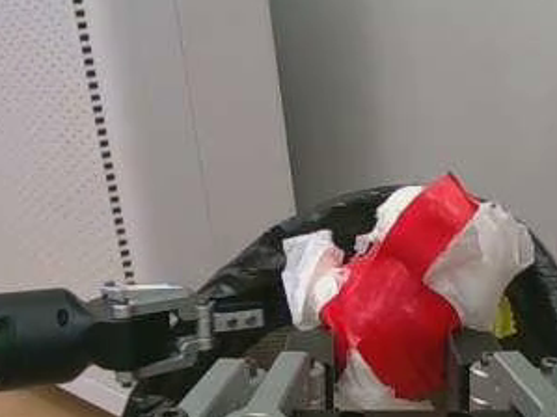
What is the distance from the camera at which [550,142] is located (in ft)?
3.38

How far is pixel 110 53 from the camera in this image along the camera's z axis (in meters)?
0.87

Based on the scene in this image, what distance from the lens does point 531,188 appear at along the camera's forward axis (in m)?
1.08

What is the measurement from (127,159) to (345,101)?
521mm

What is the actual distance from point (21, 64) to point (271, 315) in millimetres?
717

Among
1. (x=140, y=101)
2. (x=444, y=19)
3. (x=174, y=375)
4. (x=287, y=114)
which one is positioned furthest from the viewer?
(x=287, y=114)

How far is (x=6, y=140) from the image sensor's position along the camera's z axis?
1096 millimetres

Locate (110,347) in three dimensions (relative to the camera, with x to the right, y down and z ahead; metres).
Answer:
(-0.080, 0.067, 0.363)

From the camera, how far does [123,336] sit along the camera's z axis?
0.36 metres

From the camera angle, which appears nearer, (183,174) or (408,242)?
(408,242)

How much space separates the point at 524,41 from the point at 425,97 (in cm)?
20.4

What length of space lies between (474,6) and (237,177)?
43.8 cm

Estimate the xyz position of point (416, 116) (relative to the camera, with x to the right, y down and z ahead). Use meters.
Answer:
(0.231, -0.154, 1.201)

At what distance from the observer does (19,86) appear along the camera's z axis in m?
1.02

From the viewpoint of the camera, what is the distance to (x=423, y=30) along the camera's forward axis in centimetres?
114.0

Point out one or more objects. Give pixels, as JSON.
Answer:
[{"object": "crumpled red-and-white wrapper", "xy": [407, 278]}]

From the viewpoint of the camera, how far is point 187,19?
934 millimetres

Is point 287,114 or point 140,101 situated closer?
point 140,101
